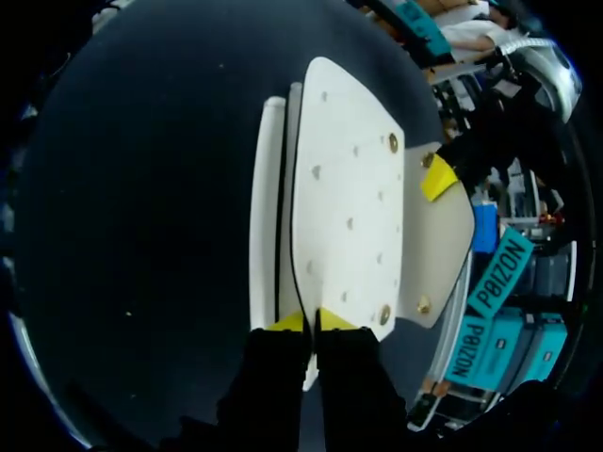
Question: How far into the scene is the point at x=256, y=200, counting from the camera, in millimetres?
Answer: 134 millimetres

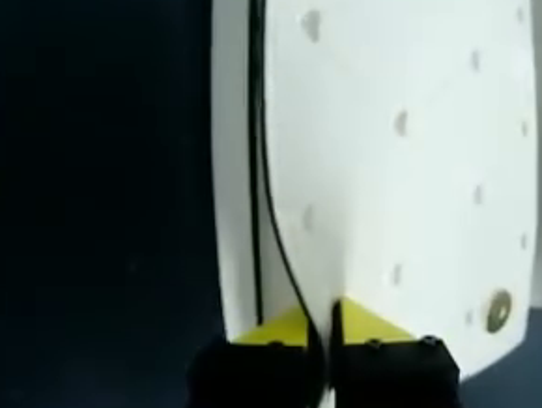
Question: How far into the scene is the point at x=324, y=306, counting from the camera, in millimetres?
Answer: 106 millimetres

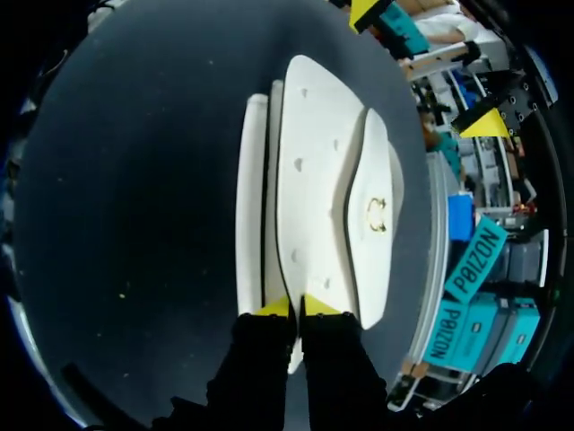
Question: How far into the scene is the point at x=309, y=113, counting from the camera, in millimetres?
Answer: 102 millimetres

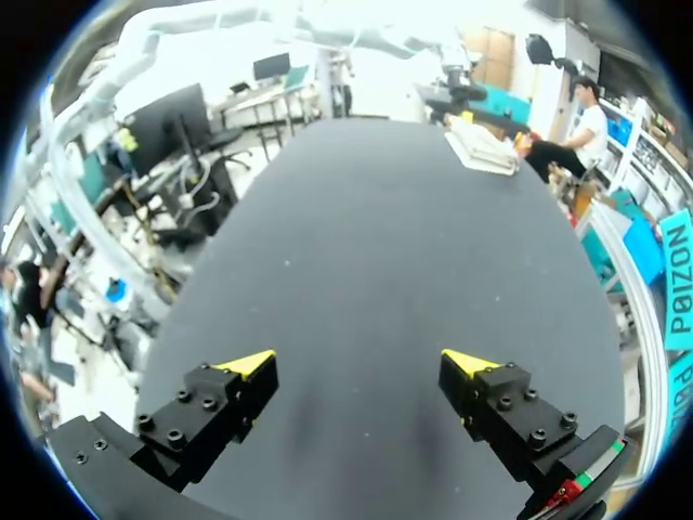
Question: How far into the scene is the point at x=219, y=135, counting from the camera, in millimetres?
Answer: 1893 millimetres

